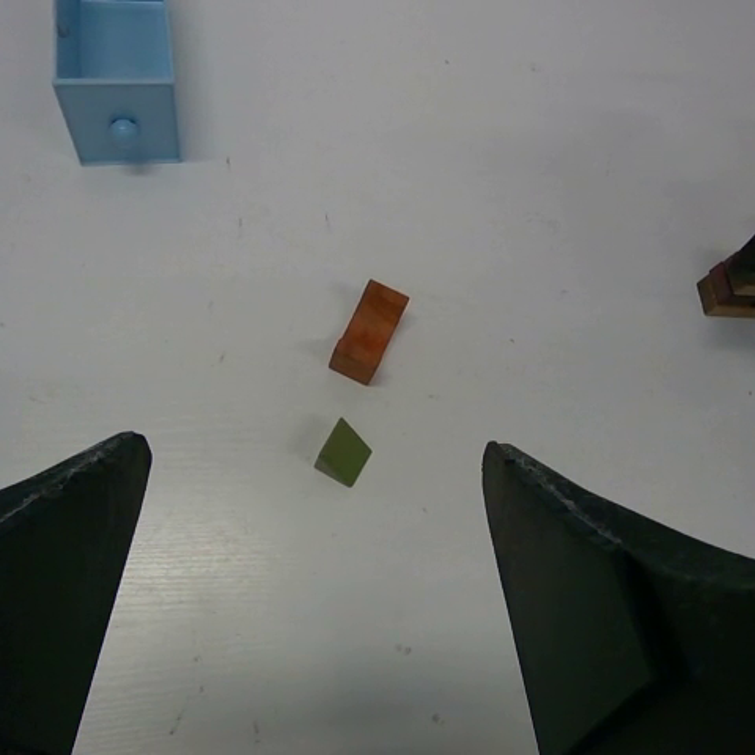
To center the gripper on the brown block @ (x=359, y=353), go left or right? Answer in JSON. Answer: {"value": "right"}
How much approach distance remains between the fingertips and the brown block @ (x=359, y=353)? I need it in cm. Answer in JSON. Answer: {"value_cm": 18.5}
